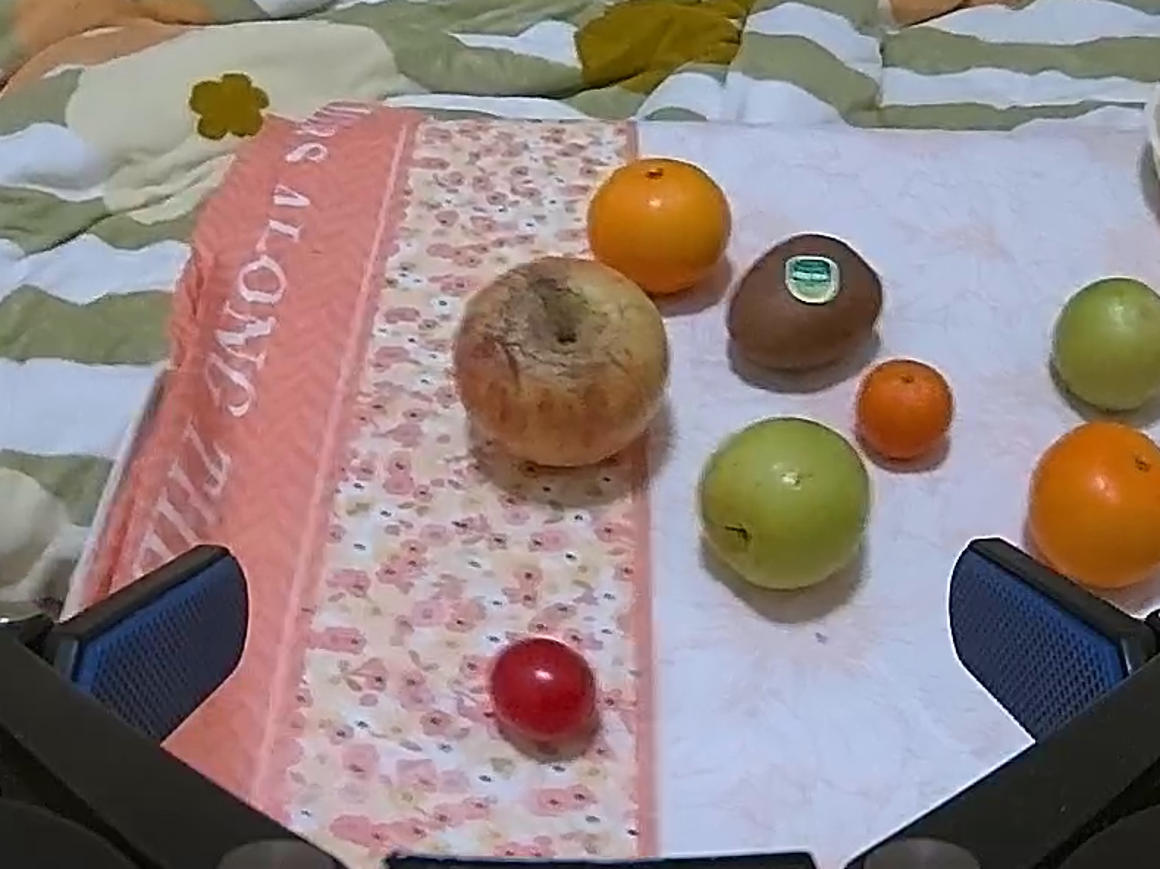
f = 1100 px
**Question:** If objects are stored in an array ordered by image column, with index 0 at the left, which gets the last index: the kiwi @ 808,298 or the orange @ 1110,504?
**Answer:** The orange

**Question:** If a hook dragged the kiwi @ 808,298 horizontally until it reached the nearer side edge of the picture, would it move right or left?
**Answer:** Right

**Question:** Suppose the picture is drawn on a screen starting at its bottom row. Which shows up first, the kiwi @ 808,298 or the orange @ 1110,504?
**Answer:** The orange

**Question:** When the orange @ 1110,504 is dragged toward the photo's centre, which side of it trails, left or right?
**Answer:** Right

